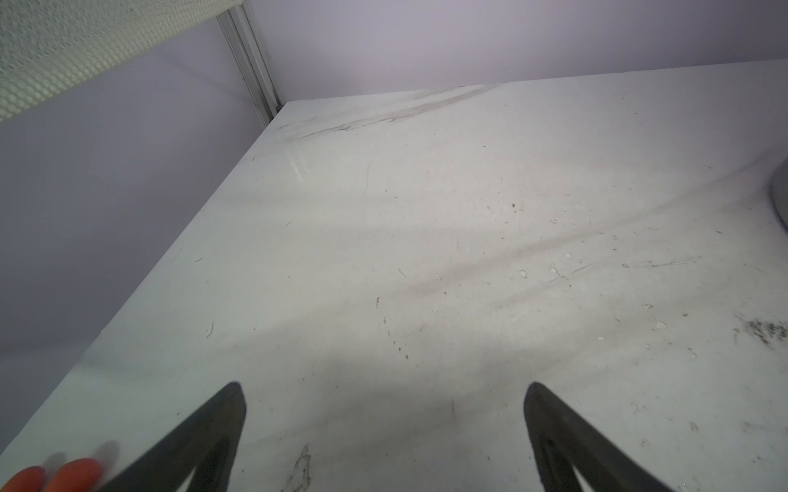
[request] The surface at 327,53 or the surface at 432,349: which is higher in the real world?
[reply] surface at 327,53
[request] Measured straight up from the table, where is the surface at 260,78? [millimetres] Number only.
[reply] 33
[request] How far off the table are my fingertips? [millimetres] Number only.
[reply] 57
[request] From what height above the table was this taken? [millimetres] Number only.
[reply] 160
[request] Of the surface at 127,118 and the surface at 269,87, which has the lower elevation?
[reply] surface at 269,87
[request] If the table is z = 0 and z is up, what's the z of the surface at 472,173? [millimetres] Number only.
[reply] 0
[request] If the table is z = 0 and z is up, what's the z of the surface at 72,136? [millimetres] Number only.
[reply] 87
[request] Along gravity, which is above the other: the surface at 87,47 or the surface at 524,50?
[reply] surface at 87,47
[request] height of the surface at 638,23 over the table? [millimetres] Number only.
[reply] 38
